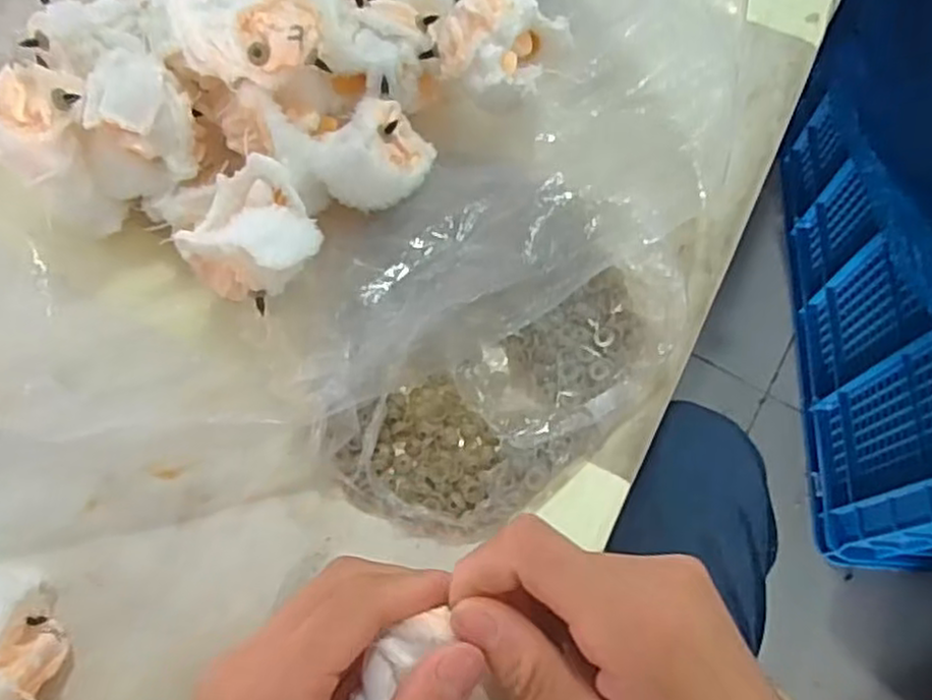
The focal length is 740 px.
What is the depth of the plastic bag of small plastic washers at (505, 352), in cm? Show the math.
Opposite edges: (466, 168), (466, 535)
Physical size ≈ 16.1 cm
Size in the image = 535 - 168 = 367 px
Distance from the camera = focal length * physical size / size in the image = 740 * 16.1 / 367 = 32.5 cm
